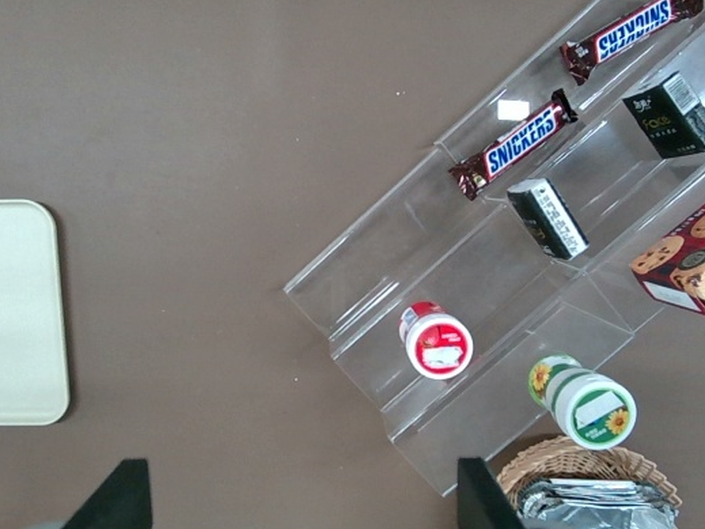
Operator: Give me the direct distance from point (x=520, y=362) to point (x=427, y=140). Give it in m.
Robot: about 0.251 m
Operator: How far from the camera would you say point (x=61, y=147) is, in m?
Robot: about 0.581 m
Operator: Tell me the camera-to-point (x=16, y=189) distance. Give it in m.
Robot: about 0.585 m
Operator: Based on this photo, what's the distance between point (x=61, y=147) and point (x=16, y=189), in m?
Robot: about 0.069 m
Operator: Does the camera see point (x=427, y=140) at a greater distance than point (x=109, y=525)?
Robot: yep
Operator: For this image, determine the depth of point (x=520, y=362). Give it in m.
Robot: about 0.498 m
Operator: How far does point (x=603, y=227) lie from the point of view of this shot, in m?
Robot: about 0.585 m
